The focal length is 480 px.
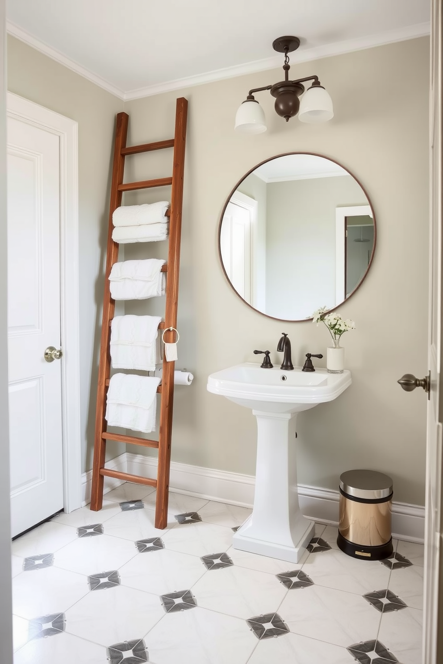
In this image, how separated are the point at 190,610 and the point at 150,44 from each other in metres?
2.62

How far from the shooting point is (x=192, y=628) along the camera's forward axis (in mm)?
1750

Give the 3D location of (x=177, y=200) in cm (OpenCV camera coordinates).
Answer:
(-24, -74, 266)

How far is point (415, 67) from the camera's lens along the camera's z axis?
226 centimetres

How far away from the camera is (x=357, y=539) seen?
222 centimetres

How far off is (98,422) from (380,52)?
97.1 inches

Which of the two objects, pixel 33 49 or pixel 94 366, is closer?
pixel 33 49

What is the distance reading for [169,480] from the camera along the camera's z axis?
2.72m

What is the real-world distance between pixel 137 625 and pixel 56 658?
291mm

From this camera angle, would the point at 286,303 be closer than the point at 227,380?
No

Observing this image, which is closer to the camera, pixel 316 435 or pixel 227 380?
pixel 227 380

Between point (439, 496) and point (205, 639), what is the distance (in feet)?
4.54

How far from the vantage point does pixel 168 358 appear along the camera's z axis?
101 inches

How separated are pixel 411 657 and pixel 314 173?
2142 mm

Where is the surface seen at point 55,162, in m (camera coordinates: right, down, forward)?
(-0.88, -0.90, 2.52)

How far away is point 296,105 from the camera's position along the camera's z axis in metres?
2.38

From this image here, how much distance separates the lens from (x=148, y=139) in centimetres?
296

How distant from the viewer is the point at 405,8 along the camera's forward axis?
2.09 meters

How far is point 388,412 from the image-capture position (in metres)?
2.42

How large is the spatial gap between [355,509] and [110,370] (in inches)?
65.3

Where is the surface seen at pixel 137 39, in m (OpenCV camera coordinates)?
(-0.42, -1.46, 2.37)
